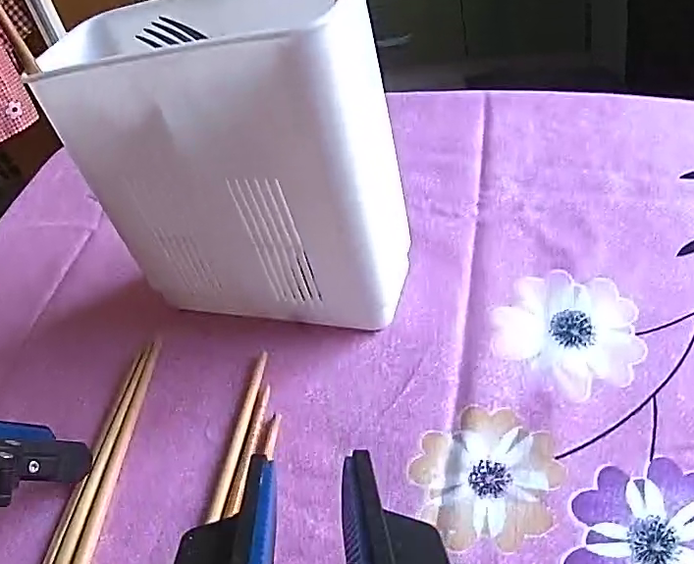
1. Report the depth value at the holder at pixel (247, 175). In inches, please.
9.0 inches
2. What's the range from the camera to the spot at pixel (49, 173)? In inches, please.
19.3 inches
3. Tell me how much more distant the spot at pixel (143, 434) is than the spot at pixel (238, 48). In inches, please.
3.5 inches
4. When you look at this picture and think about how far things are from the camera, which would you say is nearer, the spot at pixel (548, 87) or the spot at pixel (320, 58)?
the spot at pixel (320, 58)
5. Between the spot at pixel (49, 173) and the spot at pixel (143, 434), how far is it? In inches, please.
12.8 inches
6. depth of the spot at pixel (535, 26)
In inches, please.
66.1 inches
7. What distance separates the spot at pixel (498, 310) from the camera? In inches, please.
11.2 inches
